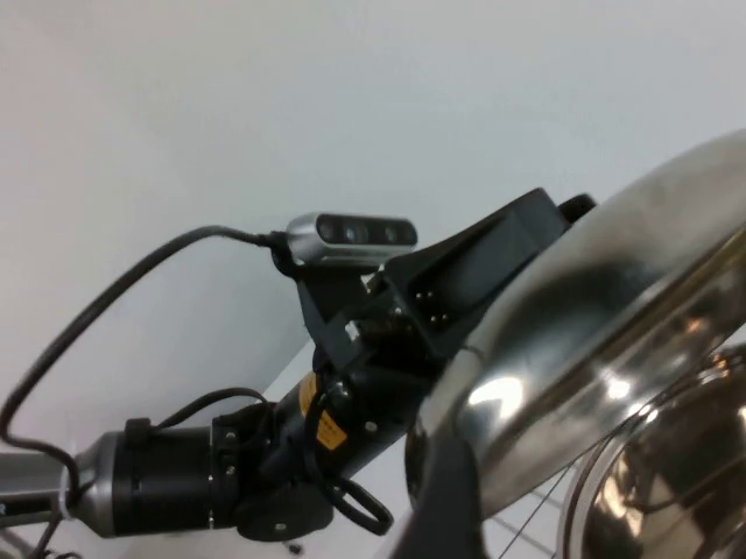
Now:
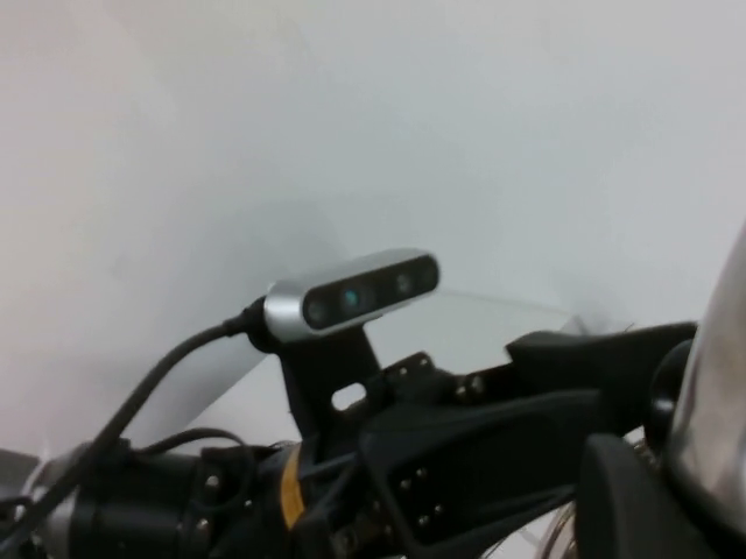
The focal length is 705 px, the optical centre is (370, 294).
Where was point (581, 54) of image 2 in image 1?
[527, 34]
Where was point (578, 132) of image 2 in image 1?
[537, 111]
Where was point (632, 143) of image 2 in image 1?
[589, 114]
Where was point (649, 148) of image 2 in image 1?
[607, 116]
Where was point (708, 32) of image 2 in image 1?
out of view
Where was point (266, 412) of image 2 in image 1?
hidden
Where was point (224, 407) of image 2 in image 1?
hidden
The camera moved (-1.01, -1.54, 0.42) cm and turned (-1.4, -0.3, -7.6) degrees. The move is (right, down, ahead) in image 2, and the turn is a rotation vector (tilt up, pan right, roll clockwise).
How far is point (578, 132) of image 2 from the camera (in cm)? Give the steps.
Same point in image 1: (537, 111)
Lens distortion: small
With the camera's turn undone = (537, 111) rotated by (1.4, 0.3, 7.6) degrees = (566, 116)
Parallax in y = 116 - 132 = -16 px
Pixels from centre = 116 - 294 = -178 px
Depth = (focal length × move down - pixels from centre × move ahead) / parallax = (705 × (-1.54) - (-178) × 0.42) / (-16) = (-1085.7 - (-74.76)) / (-16) = -1010.94 / (-16) = 63.2 cm
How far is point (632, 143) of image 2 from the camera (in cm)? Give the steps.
Same point in image 1: (589, 114)
Lens distortion: small
With the camera's turn undone = (589, 114) rotated by (1.4, 0.3, 7.6) degrees = (618, 126)
Parallax in y = 126 - 143 = -17 px
Pixels from centre = 126 - 294 = -168 px
Depth = (focal length × move down - pixels from centre × move ahead) / parallax = (705 × (-1.54) - (-168) × 0.42) / (-17) = (-1085.7 - (-70.56)) / (-17) = -1015.14 / (-17) = 59.7 cm
